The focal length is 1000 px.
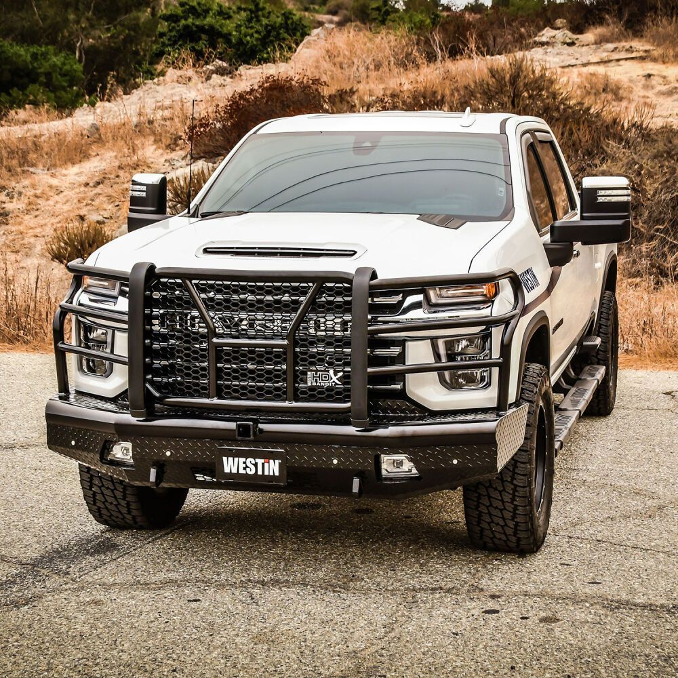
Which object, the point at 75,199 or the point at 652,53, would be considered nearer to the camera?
the point at 75,199

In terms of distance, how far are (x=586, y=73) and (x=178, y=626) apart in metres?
20.2

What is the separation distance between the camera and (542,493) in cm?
489

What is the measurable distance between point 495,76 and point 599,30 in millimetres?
9944

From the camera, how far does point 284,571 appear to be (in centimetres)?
452

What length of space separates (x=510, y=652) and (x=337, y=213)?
2466mm

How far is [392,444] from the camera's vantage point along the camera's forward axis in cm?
400

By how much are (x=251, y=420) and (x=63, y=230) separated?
1398 centimetres

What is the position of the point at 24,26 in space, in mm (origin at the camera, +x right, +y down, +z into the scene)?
(-13042, -12986, 41312)

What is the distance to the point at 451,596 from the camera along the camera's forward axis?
13.8 feet

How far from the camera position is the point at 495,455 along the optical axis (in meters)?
4.03

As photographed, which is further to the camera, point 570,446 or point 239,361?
point 570,446

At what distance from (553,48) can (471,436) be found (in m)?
22.9

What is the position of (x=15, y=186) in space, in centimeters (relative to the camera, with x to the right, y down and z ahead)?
(-638, -300, 1962)

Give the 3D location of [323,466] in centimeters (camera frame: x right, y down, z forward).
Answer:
(-7, 52, 408)

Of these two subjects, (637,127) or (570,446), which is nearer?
(570,446)

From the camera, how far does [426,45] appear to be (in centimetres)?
2414

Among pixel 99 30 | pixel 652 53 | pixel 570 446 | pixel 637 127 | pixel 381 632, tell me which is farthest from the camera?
pixel 99 30

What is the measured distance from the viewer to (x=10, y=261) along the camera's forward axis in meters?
17.0

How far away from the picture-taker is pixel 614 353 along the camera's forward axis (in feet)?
26.0

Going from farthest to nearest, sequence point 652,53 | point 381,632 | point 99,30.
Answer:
point 99,30 > point 652,53 > point 381,632

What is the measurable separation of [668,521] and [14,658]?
3.36m

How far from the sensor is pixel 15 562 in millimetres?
4676
